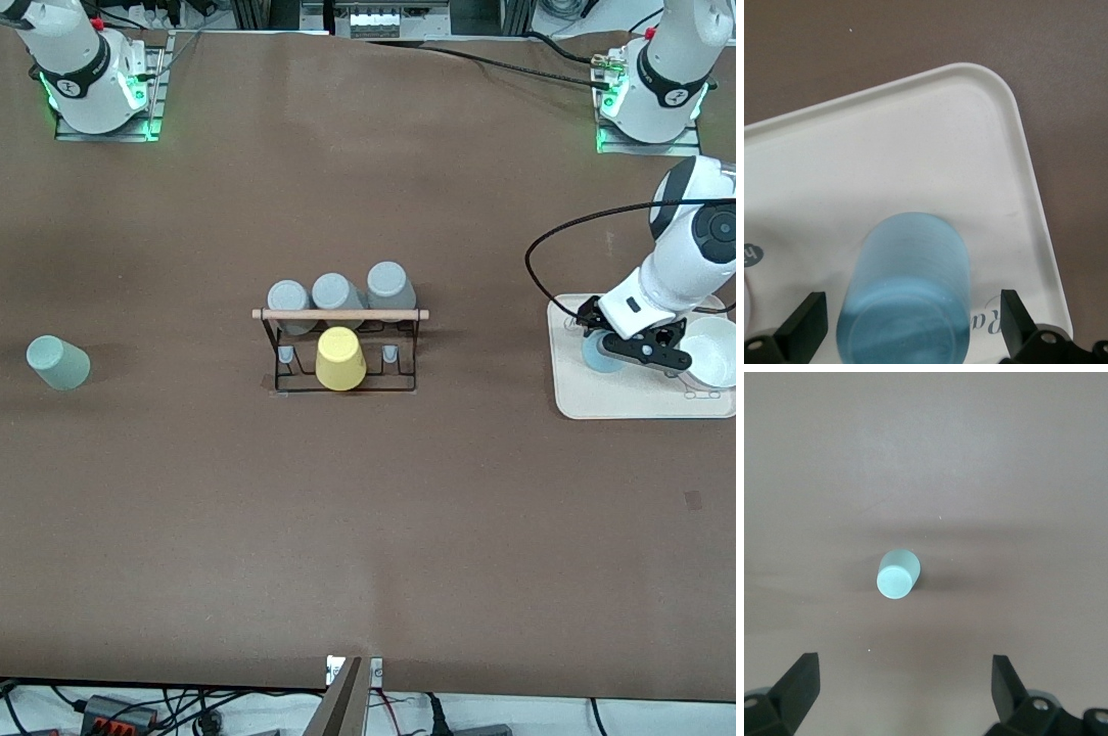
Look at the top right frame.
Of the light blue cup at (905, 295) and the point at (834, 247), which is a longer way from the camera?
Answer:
point at (834, 247)
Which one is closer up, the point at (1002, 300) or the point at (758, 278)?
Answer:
point at (1002, 300)
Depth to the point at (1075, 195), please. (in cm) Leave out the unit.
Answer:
19.6
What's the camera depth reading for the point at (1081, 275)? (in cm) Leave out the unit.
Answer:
20.2
